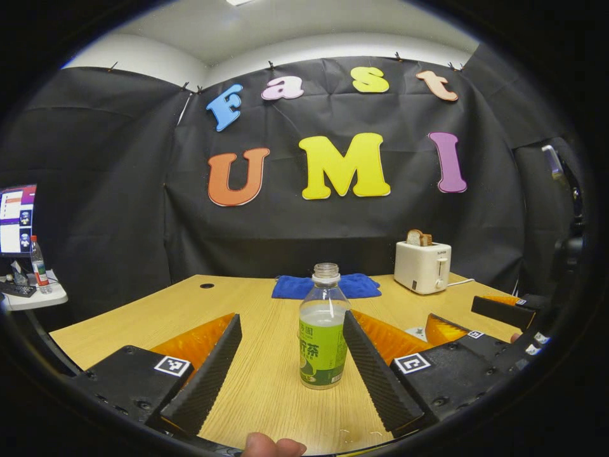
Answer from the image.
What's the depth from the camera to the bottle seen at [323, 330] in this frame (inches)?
6.6 inches

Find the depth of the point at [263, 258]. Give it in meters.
0.760 meters

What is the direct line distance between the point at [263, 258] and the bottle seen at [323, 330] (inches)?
24.4 inches

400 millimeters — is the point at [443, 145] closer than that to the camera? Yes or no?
no

